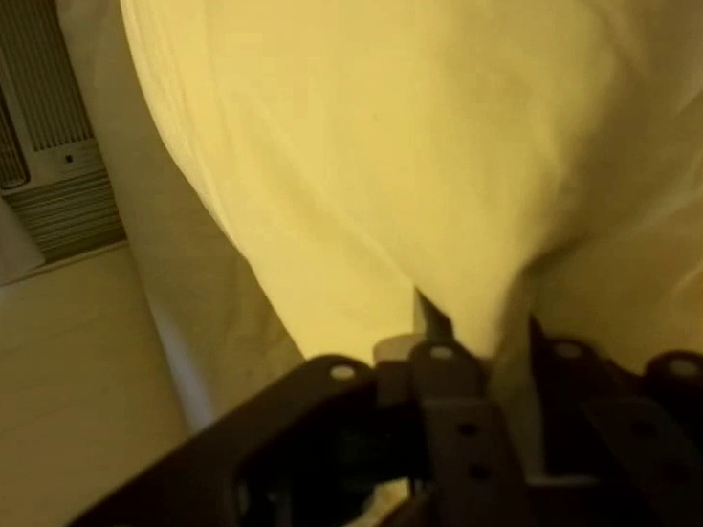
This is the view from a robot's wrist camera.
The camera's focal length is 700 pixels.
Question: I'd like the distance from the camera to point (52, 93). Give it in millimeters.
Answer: 1424

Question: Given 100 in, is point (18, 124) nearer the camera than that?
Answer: yep

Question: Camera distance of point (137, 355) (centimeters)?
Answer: 163

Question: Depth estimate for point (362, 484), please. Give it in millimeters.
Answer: 124

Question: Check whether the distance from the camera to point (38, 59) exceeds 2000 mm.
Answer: nope

